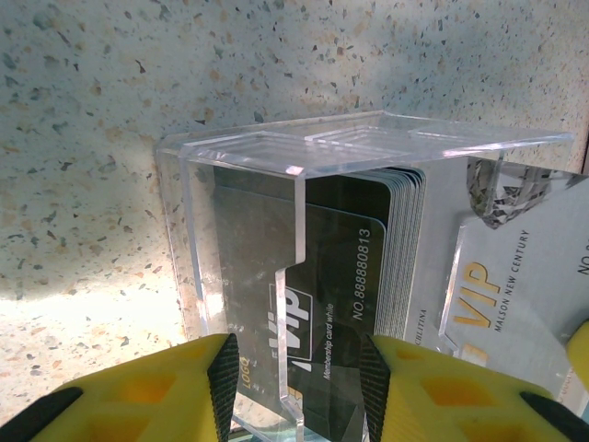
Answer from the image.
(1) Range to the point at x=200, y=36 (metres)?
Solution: Around 0.100 m
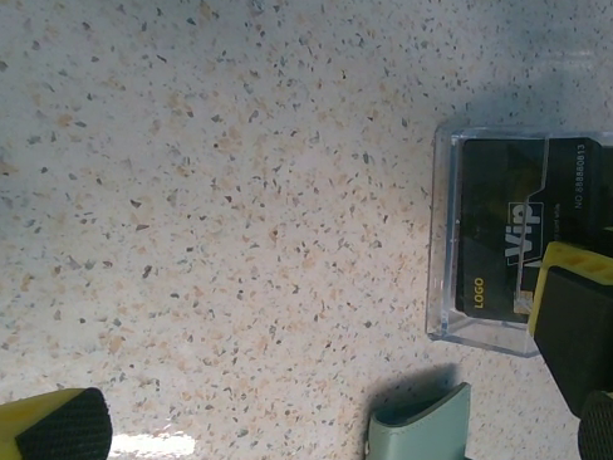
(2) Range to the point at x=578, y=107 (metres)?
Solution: Around 0.297 m
